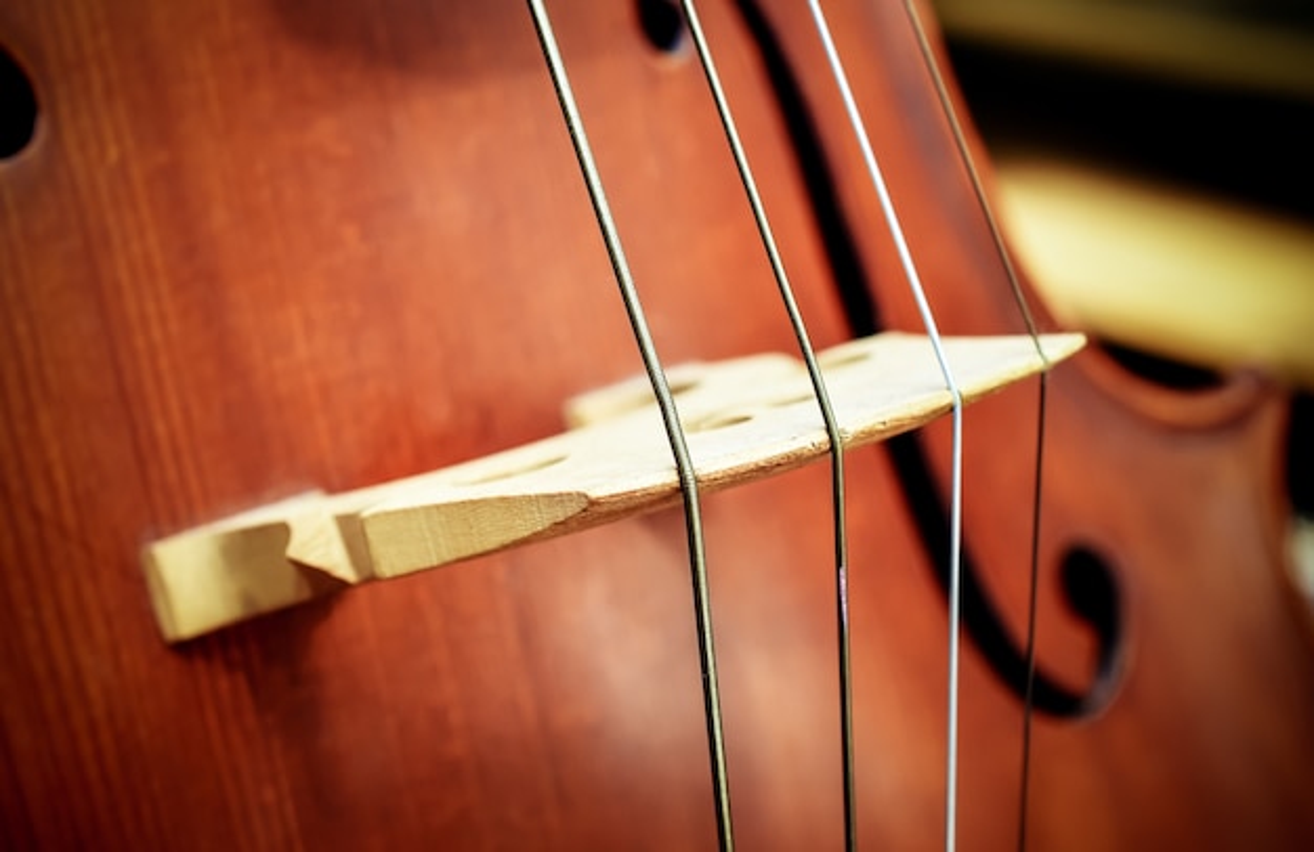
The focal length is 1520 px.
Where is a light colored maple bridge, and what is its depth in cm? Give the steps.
Position in the image: (574, 471)
Edges: (152, 597), (1077, 338)
Apparent size = √((1077 - 152)² + (597 - 338)²) = 961 px
Real size ≈ 9.5 cm
Depth = focal length · real size / apparent size = 1520 · 9.5 / 961 = 15.0 cm
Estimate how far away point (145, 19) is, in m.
0.165
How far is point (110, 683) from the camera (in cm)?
16.0
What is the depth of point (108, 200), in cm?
16.3
